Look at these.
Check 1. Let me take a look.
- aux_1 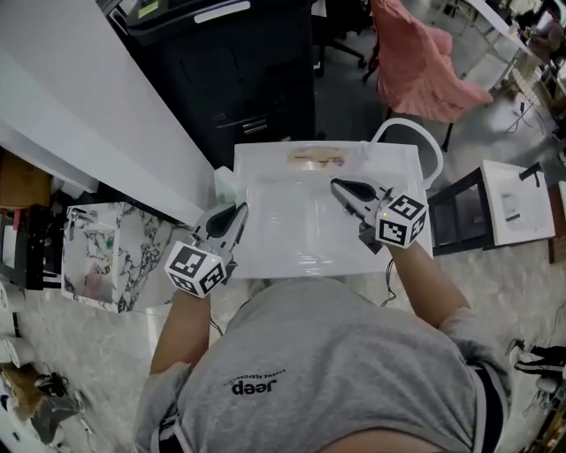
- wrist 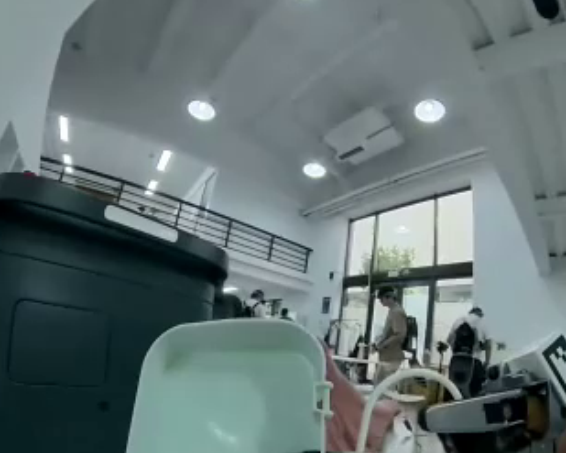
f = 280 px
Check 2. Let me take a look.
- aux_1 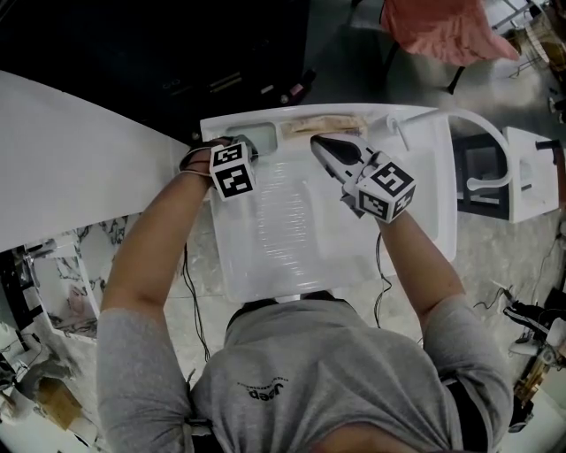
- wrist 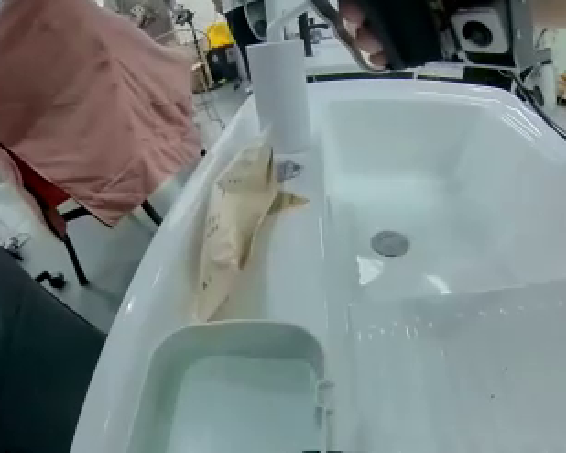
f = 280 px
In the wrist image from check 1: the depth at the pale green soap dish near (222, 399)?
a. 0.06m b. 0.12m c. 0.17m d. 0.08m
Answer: b. 0.12m
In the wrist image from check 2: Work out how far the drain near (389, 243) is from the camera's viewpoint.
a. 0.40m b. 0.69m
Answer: a. 0.40m
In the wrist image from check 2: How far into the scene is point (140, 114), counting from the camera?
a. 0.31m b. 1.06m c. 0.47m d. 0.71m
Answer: d. 0.71m
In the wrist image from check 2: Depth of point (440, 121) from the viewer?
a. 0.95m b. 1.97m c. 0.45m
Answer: c. 0.45m
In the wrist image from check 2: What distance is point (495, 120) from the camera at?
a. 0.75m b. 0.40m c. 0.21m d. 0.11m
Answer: b. 0.40m
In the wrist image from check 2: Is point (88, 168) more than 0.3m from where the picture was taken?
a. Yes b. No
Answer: a. Yes
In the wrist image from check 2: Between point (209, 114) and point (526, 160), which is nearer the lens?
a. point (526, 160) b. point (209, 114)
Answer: a. point (526, 160)
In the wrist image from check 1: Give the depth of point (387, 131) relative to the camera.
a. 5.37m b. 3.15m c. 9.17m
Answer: a. 5.37m
